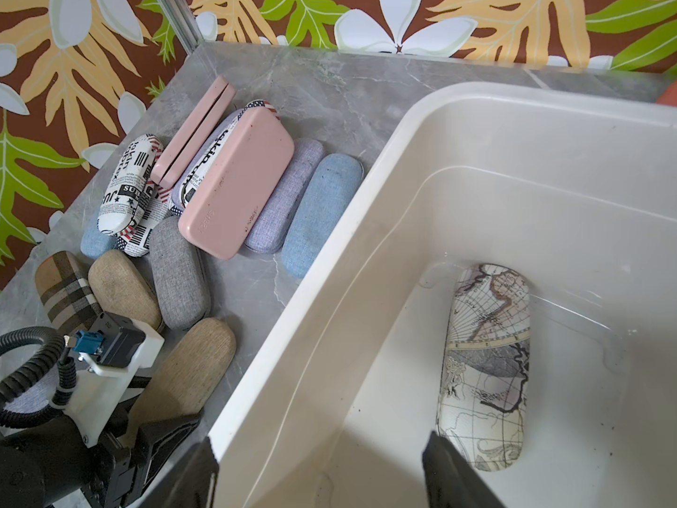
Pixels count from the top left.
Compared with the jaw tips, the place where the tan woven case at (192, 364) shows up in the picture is higher.
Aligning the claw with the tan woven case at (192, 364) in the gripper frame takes 13cm to the left and 14cm down.
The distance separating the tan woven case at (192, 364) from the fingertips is 28cm.
